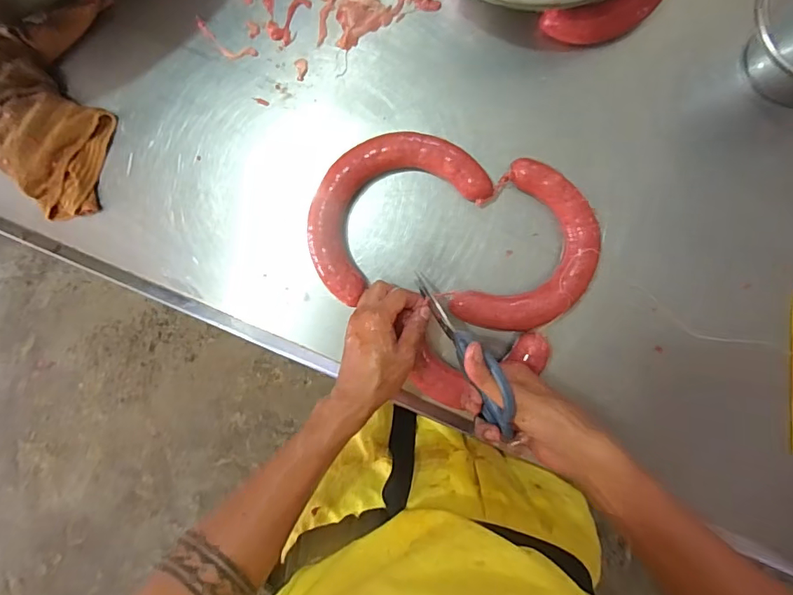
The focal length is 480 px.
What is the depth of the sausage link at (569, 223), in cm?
53.8
